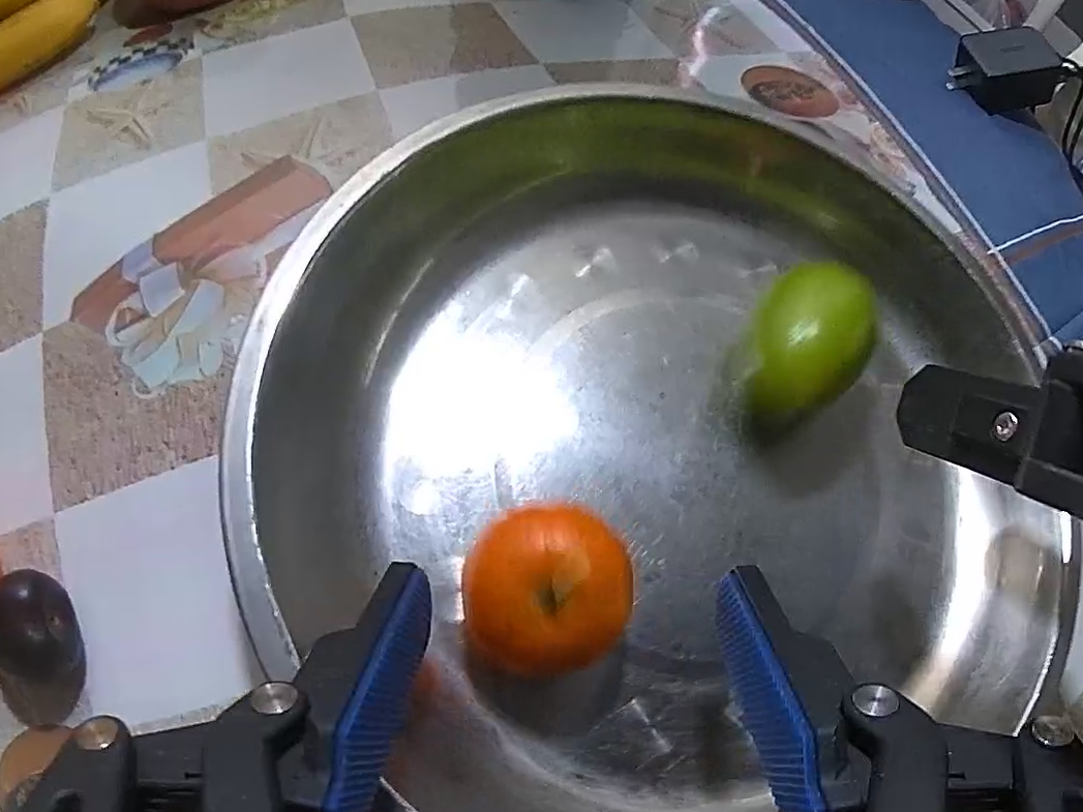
- Would the green fruit at x=812, y=339 have to shift left in the image to move horizontally toward the orange at x=547, y=573?
- yes
- Does dragging the green fruit at x=812, y=339 rightward take it away from the middle of the image?
- yes
